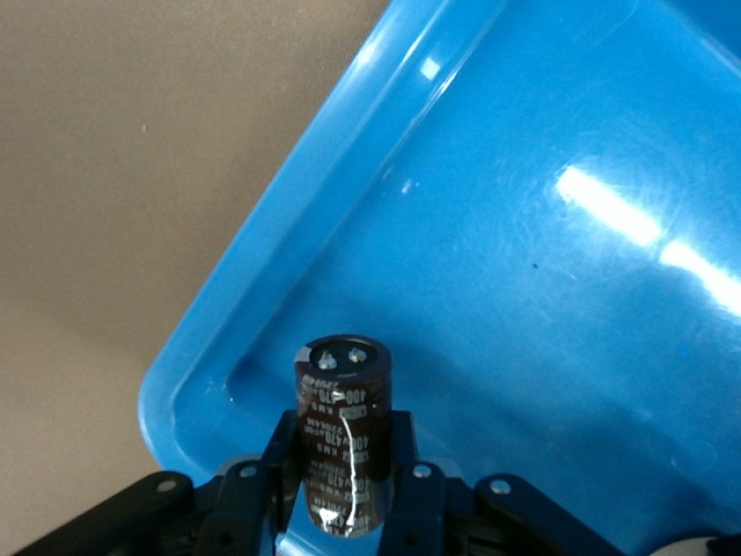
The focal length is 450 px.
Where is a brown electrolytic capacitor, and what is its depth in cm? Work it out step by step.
Pixel: (342, 434)
Edge pixels: (301, 436), (390, 436)
Size in the image = 390 - 301 = 89 px
Actual size: about 2.8 cm
Depth = focal length * actual size / size in the image = 450 * 2.8 / 89 = 14.2 cm
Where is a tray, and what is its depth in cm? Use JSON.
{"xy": [556, 291], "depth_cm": 16.7}
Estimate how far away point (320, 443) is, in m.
0.136
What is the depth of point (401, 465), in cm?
12.4
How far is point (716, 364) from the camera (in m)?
0.167
